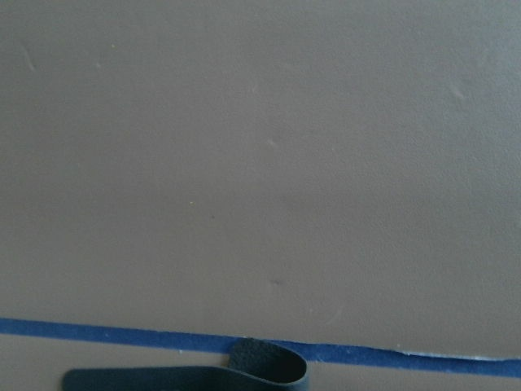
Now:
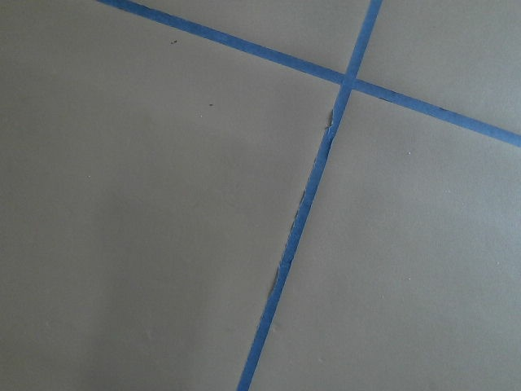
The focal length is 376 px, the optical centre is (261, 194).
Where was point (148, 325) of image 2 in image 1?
[448, 80]
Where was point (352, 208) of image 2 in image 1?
out of view
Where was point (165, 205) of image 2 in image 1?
out of view
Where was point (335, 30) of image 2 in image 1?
out of view
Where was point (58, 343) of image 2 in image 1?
[300, 170]
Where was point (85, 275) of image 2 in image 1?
[304, 42]
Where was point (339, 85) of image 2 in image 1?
out of view
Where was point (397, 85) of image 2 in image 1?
out of view
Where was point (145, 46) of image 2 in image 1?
out of view
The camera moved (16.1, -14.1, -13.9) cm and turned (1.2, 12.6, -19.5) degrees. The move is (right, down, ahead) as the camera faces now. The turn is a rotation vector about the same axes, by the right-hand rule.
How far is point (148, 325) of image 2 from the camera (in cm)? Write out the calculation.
Same point in image 1: (448, 80)
Lens distortion: small
Corrected for the turn = (448, 80) rotated by (-1.2, -12.6, 19.5) degrees = (377, 147)
Shift in x = 377 - 148 = 229 px
Pixels from centre = 377 - 261 = 116 px
Depth = (focal length × move right - pixels from centre × move ahead) / shift = (376 × 16.1 - 116 × (-13.9)) / 229 = (6053.6 - (-1612.4)) / 229 = 7666 / 229 = 33.5 cm
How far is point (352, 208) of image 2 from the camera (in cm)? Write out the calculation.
Same point in image 1: out of view, so can't triangulate
Depth ≈ 33.9 cm
